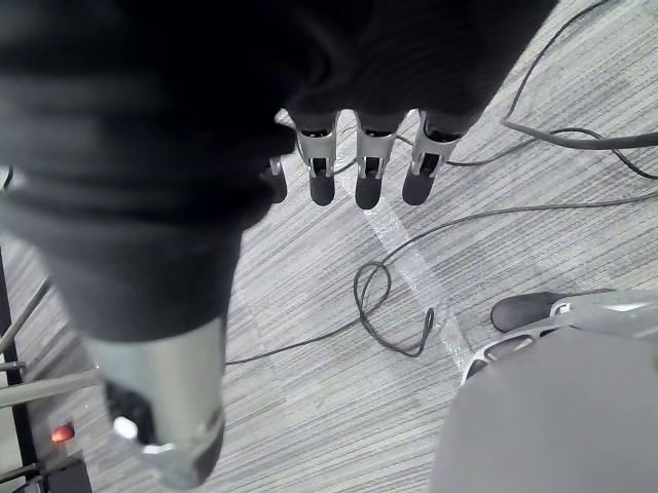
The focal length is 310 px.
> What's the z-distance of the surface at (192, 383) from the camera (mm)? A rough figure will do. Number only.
66
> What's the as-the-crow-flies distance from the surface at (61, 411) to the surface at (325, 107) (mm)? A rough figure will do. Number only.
1450
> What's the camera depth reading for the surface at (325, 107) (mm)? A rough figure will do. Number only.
84
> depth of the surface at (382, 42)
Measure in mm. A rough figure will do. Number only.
63
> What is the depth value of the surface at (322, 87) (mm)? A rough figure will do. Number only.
71
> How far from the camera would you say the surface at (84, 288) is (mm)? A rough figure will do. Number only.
53
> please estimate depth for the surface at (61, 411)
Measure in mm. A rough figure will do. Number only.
1063
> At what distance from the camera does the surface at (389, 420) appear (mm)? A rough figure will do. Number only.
598
